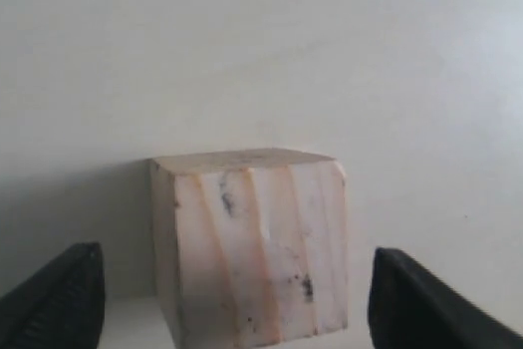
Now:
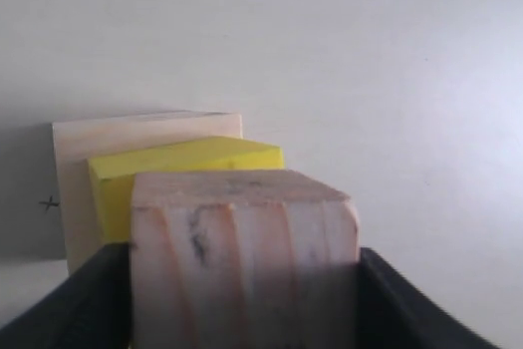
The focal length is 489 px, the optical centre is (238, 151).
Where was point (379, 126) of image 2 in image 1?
out of view
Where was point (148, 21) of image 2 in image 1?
[376, 241]
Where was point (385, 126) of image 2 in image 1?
out of view
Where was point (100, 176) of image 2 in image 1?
moved
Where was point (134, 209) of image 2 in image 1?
moved
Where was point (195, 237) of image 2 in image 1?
moved
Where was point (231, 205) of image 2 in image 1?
moved
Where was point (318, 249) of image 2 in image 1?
moved
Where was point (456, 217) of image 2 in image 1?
out of view
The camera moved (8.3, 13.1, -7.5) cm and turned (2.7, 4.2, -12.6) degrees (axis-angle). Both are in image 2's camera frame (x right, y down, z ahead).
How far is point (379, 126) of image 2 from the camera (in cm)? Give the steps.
Same point in image 1: out of view, so can't triangulate
Depth by eye ~ 34.4 cm
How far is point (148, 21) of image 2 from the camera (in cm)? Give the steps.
Same point in image 1: (376, 241)
Lens distortion: small
Without the rotation = (376, 241) rotated by (-2.7, -4.2, 12.6) degrees = (314, 287)
Shift in y = 287 - 21 = 266 px
Pixels from centre = 287 - 151 = 136 px
Depth = (focal length * move down - pixels from centre * move ahead) / shift = (489 * 13.1 - 136 * (-7.5)) / 266 = (6405.9 - (-1020)) / 266 = 7425.9 / 266 = 27.9 cm
